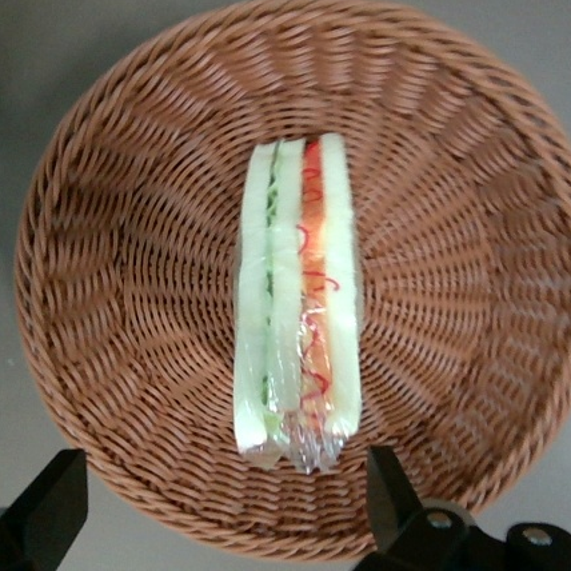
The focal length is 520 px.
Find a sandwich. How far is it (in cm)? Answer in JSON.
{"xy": [300, 290], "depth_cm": 22.7}
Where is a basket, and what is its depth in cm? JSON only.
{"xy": [108, 266], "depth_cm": 29.2}
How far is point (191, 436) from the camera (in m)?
0.303
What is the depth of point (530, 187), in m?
0.267
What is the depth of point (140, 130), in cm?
27.0
